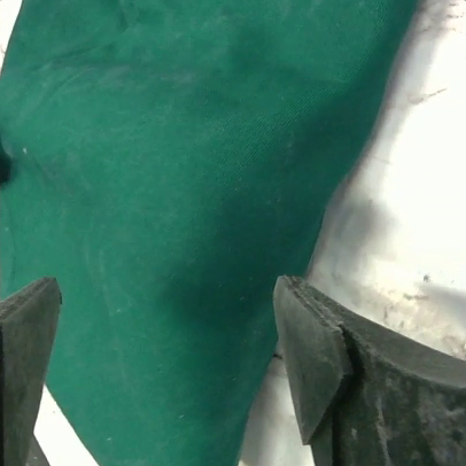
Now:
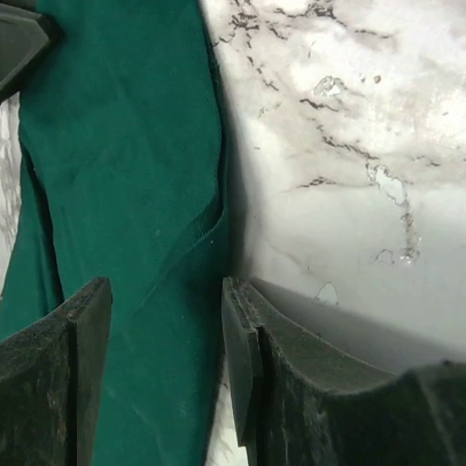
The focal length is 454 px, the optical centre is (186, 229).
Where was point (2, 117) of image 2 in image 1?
out of view
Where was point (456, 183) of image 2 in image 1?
out of view
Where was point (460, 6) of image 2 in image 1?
out of view
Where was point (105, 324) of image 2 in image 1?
on the gripper
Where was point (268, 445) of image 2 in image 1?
on the gripper
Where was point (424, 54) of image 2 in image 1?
out of view
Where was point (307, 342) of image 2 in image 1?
on the gripper
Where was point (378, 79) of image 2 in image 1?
out of view
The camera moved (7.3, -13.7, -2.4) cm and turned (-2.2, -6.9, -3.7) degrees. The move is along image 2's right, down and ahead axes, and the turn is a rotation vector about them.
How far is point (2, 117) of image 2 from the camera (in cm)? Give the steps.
Same point in image 1: out of view, so can't triangulate
Estimated depth: about 55.2 cm
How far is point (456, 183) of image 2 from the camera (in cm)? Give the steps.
Same point in image 1: out of view, so can't triangulate
Estimated depth: about 8.9 cm
